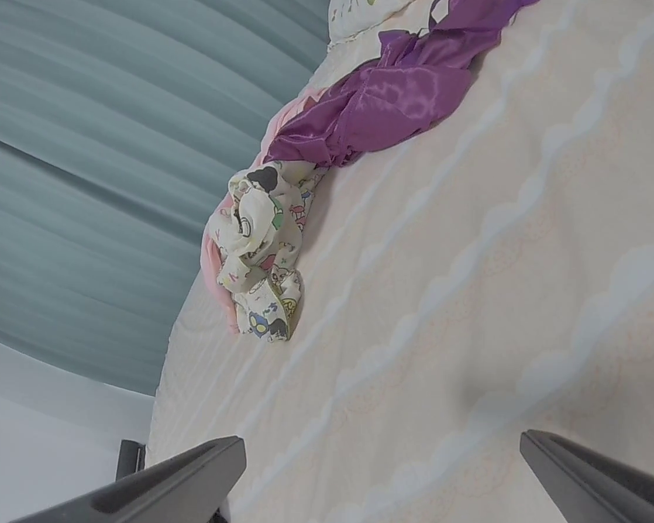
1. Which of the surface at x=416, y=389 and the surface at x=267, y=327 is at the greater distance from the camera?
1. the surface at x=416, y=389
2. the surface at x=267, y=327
2
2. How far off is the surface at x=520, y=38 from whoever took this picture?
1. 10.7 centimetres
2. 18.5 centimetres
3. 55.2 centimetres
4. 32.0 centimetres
2
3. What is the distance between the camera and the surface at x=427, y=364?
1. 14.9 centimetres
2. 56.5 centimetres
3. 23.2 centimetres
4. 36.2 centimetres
1
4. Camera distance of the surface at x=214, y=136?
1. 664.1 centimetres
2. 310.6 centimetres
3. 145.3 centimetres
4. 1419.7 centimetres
3
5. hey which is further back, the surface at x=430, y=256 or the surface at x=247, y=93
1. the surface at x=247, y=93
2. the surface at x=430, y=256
1
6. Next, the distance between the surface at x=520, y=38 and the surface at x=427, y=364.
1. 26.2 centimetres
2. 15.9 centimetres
1
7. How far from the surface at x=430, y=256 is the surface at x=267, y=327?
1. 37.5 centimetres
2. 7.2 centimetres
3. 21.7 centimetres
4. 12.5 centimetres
3
